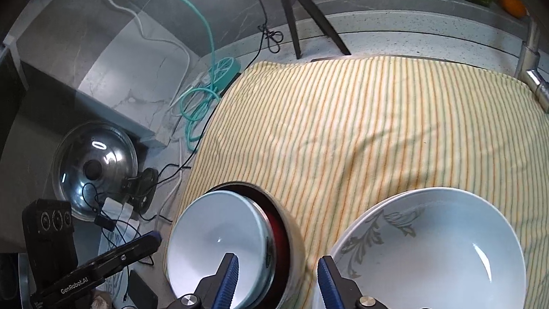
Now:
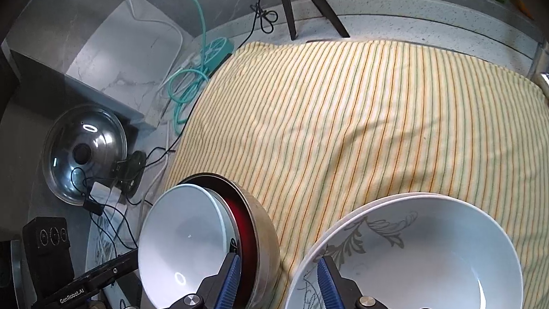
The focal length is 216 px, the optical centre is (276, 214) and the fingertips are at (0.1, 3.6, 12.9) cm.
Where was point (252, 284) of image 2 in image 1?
[284, 285]
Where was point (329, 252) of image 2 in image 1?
[352, 244]
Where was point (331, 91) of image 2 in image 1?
[340, 106]
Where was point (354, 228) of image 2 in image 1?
[372, 221]
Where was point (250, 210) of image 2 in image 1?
[282, 213]
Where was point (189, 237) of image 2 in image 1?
[218, 243]
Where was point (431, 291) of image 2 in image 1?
[442, 275]
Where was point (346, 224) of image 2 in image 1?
[365, 218]
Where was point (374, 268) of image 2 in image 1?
[391, 257]
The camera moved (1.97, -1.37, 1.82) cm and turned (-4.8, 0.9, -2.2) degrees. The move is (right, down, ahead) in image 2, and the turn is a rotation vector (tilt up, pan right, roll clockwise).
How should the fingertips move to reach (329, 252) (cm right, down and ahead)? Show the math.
Same point in image 1: (352, 244)
Lens distortion: small
With the camera's turn undone = (352, 244) rotated by (4.8, -0.9, 2.2) degrees = (347, 228)
Shift in y = 228 - 252 = -24 px
Pixels from centre = 228 - 214 = 14 px
Depth = (focal length * move down - pixels from centre * move ahead) / shift = (216 * (-1.37) - 14 * 1.82) / (-24) = (-295.92 - 25.48) / (-24) = -321.4 / (-24) = 13.4 cm
Right of the camera = (x - centre x) * depth / focal length = (329 - 276) * 13.4 / 216 = 3.3 cm
Down from the camera = (y - centre y) * depth / focal length = (252 - 214) * 13.4 / 216 = 2.4 cm
Offset = (right, down, depth) - fingertips = (3.3, 2.4, 13.4) - (0.1, 3.6, 12.9) = (3.2, -1.2, 0.5) cm
Would closing now pinch that exact spot? maybe
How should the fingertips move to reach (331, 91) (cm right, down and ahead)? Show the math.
Same point in image 1: (340, 106)
Lens distortion: too large to triangulate
Estimated depth ~ 21.3 cm
Right of the camera ~ 6.3 cm
Down from the camera ~ -14.0 cm
Offset = (right, down, depth) - fingertips = (6.3, -14.0, 21.3) - (0.1, 3.6, 12.9) = (6.2, -17.6, 8.4) cm
Would closing now pinch that exact spot? no
